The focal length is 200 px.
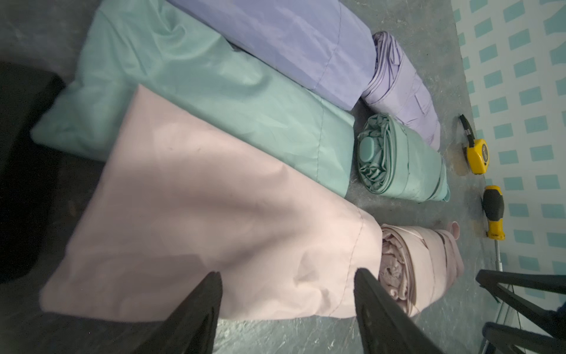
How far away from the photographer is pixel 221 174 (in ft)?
0.340

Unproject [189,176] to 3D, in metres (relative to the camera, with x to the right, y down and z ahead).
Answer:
(-0.047, 0.002, 0.097)

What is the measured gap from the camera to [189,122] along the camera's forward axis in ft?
0.315

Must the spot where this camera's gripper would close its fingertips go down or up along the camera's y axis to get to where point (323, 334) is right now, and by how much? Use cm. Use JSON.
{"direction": "down", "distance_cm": 6.5}

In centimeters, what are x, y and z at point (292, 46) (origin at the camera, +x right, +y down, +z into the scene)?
(0.5, -7.6, 12.9)

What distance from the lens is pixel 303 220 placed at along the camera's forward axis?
0.123 m

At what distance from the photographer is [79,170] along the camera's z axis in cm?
8.6

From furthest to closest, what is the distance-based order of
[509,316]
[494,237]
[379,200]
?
[509,316] > [494,237] > [379,200]

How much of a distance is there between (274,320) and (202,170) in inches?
4.00

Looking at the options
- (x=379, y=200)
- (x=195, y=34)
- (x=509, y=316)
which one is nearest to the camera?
(x=195, y=34)

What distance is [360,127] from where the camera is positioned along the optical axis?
0.686 ft

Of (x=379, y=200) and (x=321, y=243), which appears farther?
(x=379, y=200)

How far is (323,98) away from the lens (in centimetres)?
15.9

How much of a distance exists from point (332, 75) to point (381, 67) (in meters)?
0.069

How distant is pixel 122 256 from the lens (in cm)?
8.2

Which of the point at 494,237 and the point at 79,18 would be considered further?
the point at 494,237

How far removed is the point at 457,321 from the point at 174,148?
422mm

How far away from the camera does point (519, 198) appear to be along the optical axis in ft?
1.535

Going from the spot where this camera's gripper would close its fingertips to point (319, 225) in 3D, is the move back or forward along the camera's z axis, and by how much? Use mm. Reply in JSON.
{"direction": "forward", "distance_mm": 33}

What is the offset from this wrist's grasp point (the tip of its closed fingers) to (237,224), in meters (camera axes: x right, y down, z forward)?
(-0.026, -0.024, 0.011)

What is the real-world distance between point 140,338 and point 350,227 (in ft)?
0.421

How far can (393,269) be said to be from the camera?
161 mm

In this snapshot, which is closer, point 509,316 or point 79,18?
point 79,18

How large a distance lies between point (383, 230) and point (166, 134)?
17.5 centimetres

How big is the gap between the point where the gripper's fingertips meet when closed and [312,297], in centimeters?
4.4

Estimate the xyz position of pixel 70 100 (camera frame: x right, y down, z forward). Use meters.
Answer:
(-0.086, -0.027, 0.079)

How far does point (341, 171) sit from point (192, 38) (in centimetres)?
13.1
